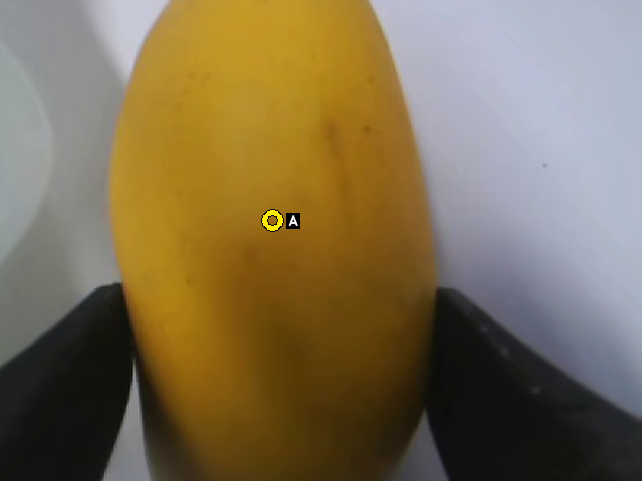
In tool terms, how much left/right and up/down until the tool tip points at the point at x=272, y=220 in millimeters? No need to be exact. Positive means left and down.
[+1, -37]
